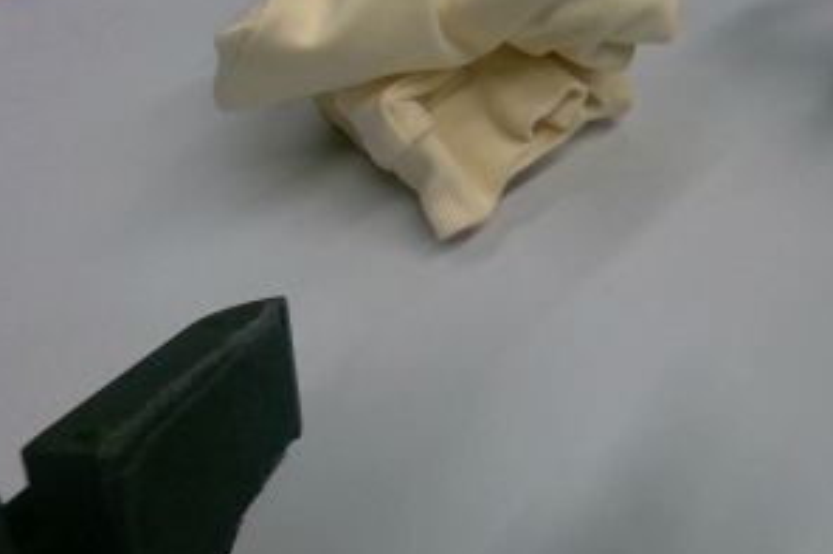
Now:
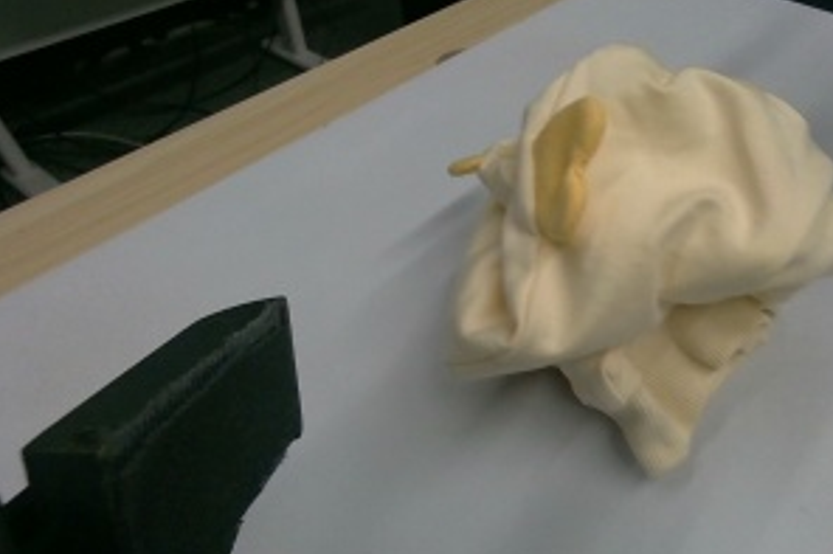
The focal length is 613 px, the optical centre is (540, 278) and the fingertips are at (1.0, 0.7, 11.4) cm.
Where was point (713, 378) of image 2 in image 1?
[523, 149]
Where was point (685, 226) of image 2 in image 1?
out of view
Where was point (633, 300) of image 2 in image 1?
[405, 1]
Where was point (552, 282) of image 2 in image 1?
out of view
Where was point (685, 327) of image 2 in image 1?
[495, 94]
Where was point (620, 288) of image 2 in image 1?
out of view
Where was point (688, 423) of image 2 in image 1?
[489, 191]
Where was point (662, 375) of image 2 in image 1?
[466, 142]
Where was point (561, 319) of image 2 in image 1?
[322, 15]
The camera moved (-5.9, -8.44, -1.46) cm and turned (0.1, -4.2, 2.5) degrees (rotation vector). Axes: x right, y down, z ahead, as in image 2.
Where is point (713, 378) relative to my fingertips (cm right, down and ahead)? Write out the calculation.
Match in image 1: (523, 149)
Lens distortion: small
With the camera's turn undone = (523, 149) rotated by (-0.1, 4.2, -2.5) degrees = (562, 150)
Shift in y = 150 − 378 = -228 px
Pixels from centre = 150 − 278 = -128 px
Depth = (focal length × move down − pixels from centre × move ahead) / shift = (613 × (-8.44) − (-128) × (-1.46)) / (-228) = (-5173.72 − 186.88) / (-228) = -5360.6 / (-228) = 23.5 cm
Right of the camera = (x − centre x) × depth / focal length = (713 − 540) × 23.5 / 613 = 6.6 cm
Down from the camera = (y − centre y) × depth / focal length = (378 − 278) × 23.5 / 613 = 3.8 cm
Offset = (right, down, depth) − fingertips = (6.6, 3.8, 23.5) − (1.0, 0.7, 11.4) = (5.6, 3.1, 12.1) cm
If I closed now, would that point be between the fingertips? no
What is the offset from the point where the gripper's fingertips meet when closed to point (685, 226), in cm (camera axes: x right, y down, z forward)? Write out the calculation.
Match in image 1: out of view, so can't triangulate
Depth by eye ≈ 19.5 cm
Right of the camera = (x − centre x) × depth / focal length = (685 − 540) × 19.5 / 613 = 4.6 cm
Down from the camera = (y − centre y) × depth / focal length = (226 − 278) × 19.5 / 613 = -1.7 cm
Offset = (right, down, depth) − fingertips = (4.6, -1.7, 19.5) − (1.0, 0.7, 11.4) = (3.6, -2.4, 8.1) cm
If I closed now, would that point be between the fingertips? no
